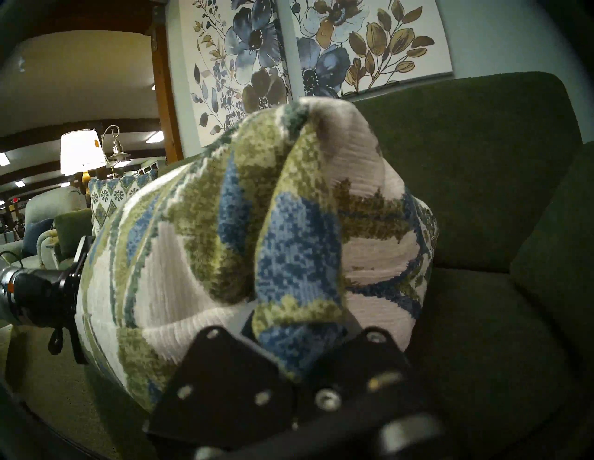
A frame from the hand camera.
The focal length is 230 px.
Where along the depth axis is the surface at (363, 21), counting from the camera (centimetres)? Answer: The surface at (363, 21) sits about 74.8 centimetres away.
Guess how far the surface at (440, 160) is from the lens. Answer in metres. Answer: 0.439 metres.
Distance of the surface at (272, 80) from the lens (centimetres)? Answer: Its depth is about 107.0 centimetres.
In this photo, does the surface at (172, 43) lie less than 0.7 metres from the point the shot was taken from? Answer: No
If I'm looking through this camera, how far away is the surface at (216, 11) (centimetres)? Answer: Maybe 111.9 centimetres.
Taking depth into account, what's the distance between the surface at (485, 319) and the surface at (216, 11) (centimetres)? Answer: Looks like 182.6 centimetres.
